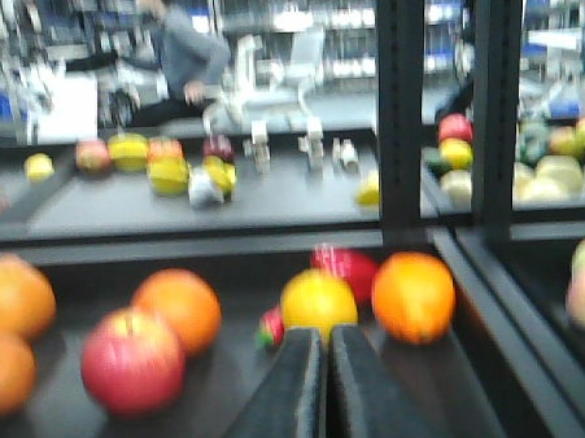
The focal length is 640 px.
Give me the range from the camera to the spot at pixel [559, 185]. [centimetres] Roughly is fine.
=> Somewhere near 113 centimetres.
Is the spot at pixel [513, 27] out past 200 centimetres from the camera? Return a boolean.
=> false
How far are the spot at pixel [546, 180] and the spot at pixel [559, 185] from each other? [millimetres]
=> Looks like 48 millimetres.
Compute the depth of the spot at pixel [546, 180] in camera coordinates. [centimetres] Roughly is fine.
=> Approximately 110 centimetres.
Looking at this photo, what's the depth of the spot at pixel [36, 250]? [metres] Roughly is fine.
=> Approximately 0.95 metres.
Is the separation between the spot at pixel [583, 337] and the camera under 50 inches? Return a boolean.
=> true
